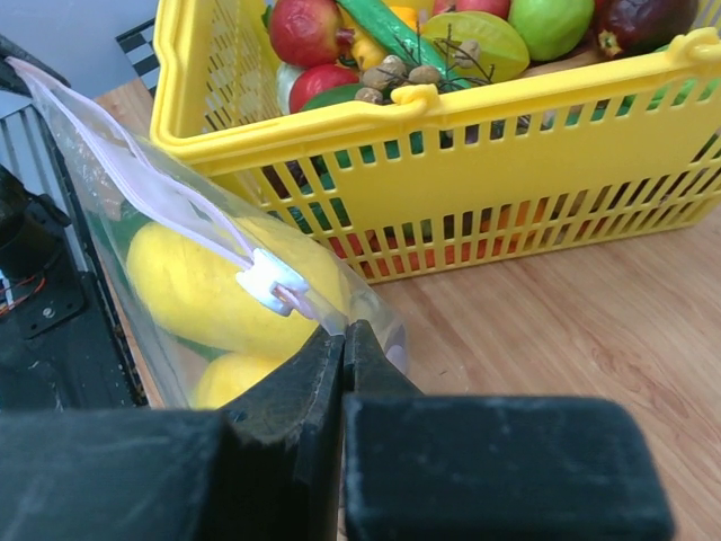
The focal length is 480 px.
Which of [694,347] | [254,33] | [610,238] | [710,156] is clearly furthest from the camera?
[254,33]

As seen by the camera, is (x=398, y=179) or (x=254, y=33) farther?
(x=254, y=33)

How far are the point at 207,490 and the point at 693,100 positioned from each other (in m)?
0.343

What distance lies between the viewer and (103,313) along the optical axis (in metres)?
0.512

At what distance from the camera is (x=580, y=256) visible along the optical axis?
0.458 meters

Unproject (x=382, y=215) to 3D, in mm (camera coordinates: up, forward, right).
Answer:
(41, 359, 16)

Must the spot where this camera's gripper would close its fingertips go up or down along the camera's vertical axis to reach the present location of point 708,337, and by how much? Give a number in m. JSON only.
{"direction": "down", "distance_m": 0.040}

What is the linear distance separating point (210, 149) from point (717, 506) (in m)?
0.419

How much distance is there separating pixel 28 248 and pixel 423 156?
0.447 m

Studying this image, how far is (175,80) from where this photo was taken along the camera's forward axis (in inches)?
11.72

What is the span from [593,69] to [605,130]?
5.8cm

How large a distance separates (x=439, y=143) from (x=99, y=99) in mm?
614

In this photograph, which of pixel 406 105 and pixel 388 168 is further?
pixel 388 168

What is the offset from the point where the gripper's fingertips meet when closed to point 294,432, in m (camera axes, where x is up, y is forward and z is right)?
(-0.005, -0.084, -0.005)

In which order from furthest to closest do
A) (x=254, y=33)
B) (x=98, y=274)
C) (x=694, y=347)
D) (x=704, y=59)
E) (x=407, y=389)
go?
(x=98, y=274) > (x=254, y=33) > (x=694, y=347) > (x=704, y=59) > (x=407, y=389)

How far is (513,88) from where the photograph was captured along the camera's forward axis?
0.835 feet

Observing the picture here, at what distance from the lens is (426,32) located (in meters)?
0.429

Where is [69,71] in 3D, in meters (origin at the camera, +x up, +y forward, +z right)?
(0.299, 0.724, -0.438)

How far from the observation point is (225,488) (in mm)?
41

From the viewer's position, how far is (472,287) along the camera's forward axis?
18.08 inches

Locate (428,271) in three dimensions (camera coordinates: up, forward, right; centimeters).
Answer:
(0.0, 45.6, 6.4)

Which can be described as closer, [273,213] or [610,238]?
[273,213]

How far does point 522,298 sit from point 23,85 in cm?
39.7

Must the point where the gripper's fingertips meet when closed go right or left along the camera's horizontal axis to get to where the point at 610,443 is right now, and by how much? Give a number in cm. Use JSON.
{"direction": "right", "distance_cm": 2.1}

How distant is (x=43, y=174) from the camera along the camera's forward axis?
63.9cm

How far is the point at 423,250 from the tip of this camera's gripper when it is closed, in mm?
277

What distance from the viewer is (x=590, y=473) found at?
0.031 metres
